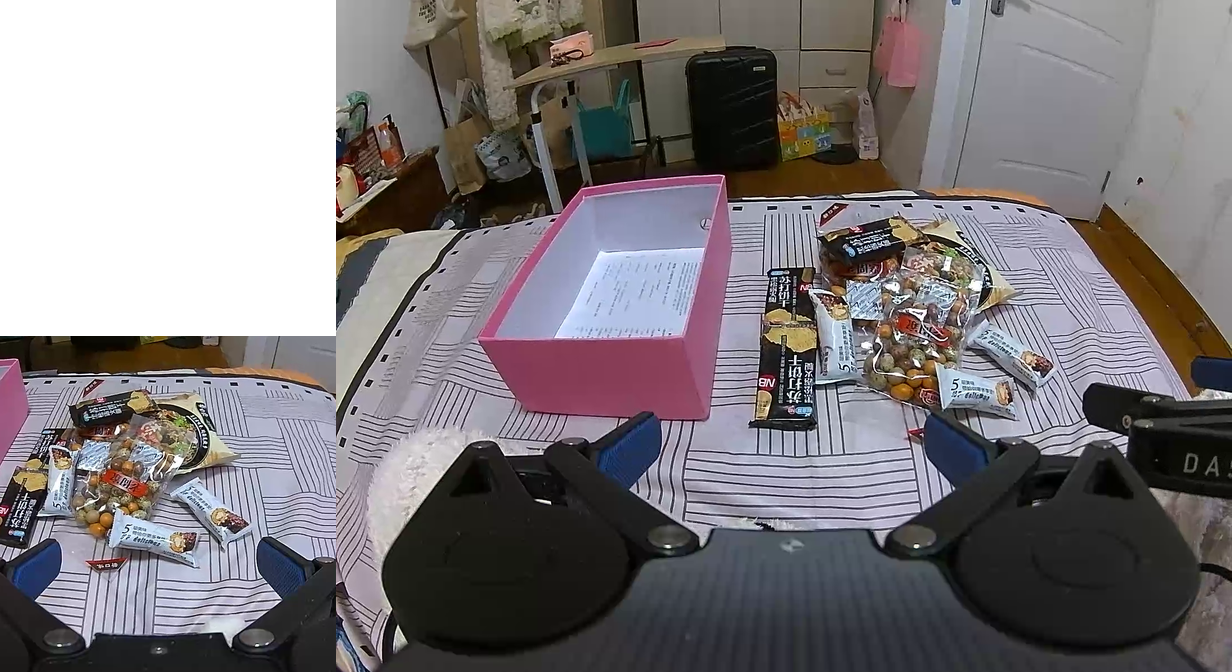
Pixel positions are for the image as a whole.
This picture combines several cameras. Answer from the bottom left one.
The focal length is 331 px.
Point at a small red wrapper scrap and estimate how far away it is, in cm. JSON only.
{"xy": [107, 564], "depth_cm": 34.1}
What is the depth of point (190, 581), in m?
0.34
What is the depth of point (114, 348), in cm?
172.3
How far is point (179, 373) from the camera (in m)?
0.68
